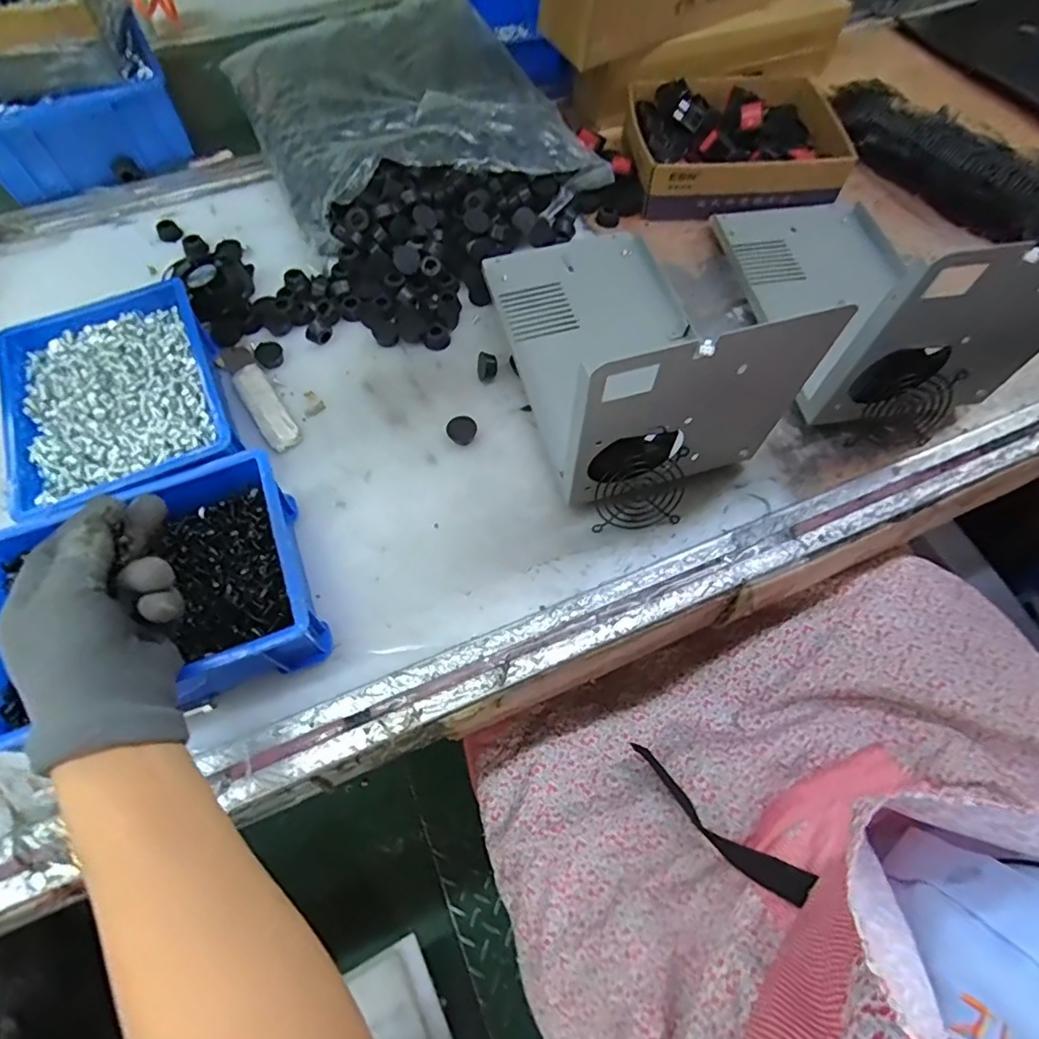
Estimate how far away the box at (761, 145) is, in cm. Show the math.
Endpoints: (630, 155), (845, 131)
Real size ≈ 22.6 cm
Size in pixels = √((845 − 630)² + (155 − 131)²) = 216 px
Focal length ≈ 570 px
Distance from the camera = focal length × real size / size in pixels = 570 × 22.6 / 216 = 59.6 cm
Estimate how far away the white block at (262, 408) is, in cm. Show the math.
Endpoints: (241, 368), (292, 448)
Real size ≈ 8.2 cm
Size in pixels = √((292 − 241)² + (448 − 368)²) = 95 px
Distance from the camera = focal length × real size / size in pixels = 570 × 8.2 / 95 = 49.2 cm
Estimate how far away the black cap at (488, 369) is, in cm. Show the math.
Endpoints: (485, 351), (485, 383)
Real size ≈ 2.8 cm
Size in pixels = 383 − 351 = 32 px
Distance from the camera = focal length × real size / size in pixels = 570 × 2.8 / 32 = 49.9 cm
